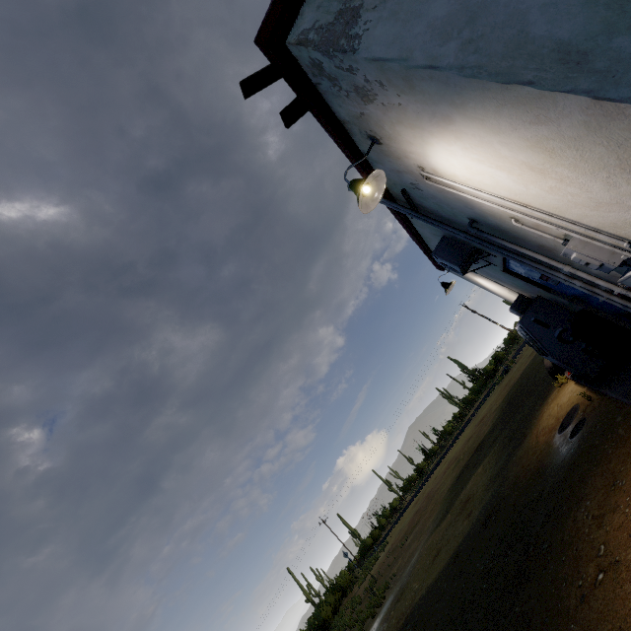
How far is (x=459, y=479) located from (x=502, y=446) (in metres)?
5.89

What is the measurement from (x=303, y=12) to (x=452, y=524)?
13117mm

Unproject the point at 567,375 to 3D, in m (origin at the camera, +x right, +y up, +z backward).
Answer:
(6.09, -1.44, -7.62)

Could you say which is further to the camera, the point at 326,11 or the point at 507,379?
the point at 507,379

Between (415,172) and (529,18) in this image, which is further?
(415,172)

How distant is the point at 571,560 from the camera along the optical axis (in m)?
3.22

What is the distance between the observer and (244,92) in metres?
2.89

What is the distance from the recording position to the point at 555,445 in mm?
5809

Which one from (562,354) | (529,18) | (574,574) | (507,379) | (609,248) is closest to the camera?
(529,18)

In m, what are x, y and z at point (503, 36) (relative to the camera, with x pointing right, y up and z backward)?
(1.03, 1.53, -1.74)

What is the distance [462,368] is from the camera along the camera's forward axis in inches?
2574

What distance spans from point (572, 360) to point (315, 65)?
627 cm

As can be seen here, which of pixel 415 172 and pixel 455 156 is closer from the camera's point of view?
pixel 455 156

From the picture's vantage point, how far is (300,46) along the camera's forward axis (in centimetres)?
249

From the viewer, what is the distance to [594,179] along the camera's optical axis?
208 centimetres

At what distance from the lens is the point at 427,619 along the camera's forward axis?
6629 mm

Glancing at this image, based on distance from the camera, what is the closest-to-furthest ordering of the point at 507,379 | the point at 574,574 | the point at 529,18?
1. the point at 529,18
2. the point at 574,574
3. the point at 507,379

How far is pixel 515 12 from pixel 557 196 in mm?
1350

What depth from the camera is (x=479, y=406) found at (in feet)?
100

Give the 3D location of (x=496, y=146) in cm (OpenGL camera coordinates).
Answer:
(133, 124, -232)

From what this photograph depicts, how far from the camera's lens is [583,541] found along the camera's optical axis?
3.19 metres

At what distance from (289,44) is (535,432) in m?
9.05

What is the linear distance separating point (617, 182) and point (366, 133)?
2.23m
